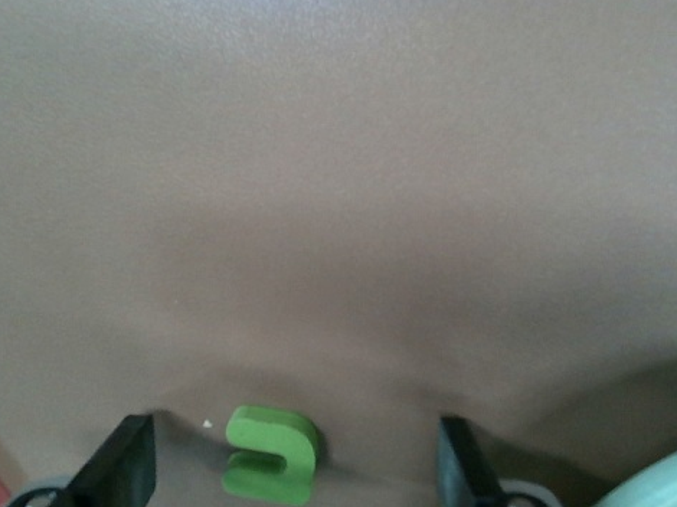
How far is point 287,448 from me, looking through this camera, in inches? 5.7 inches
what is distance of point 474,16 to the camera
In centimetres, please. 12.4 centimetres
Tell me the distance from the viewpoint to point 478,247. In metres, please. 0.135 metres
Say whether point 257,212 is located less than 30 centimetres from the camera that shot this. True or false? true
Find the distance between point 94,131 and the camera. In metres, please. 0.136 metres
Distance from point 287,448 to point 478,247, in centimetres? 7.1 centimetres
